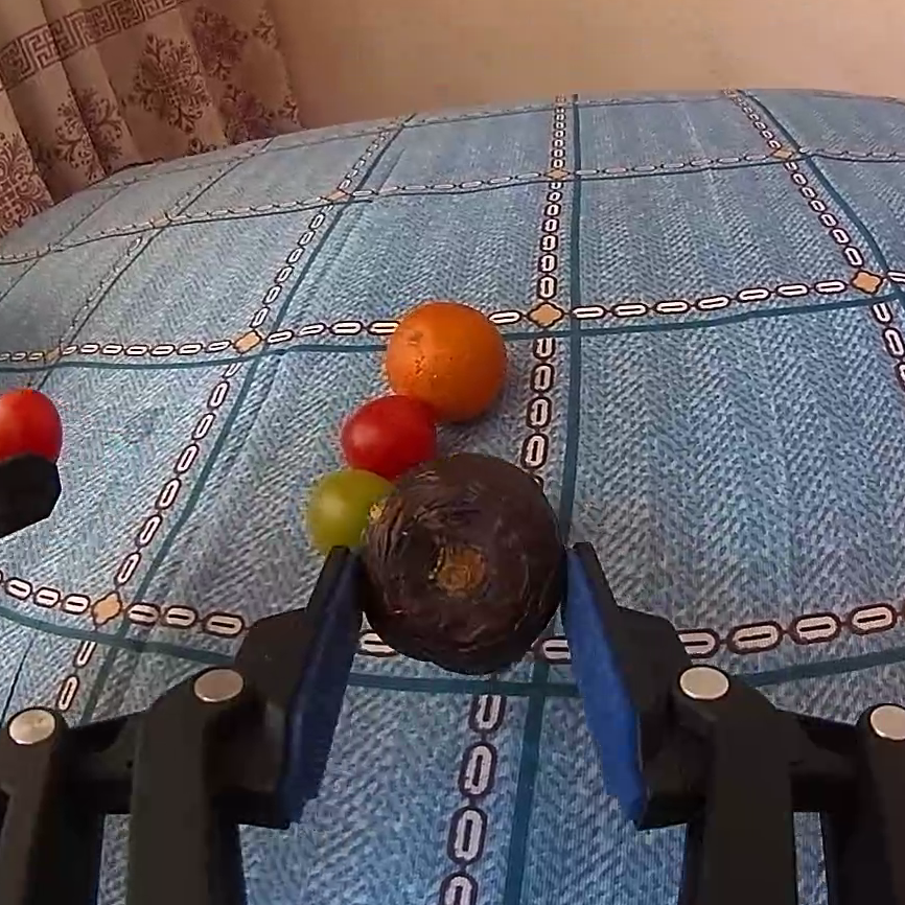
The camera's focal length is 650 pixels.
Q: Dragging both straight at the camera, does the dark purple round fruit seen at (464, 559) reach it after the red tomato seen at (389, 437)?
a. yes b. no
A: b. no
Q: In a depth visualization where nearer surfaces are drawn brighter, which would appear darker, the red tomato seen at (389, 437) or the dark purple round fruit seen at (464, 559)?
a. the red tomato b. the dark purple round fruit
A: a. the red tomato
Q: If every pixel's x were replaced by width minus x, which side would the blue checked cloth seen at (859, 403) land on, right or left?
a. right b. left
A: b. left
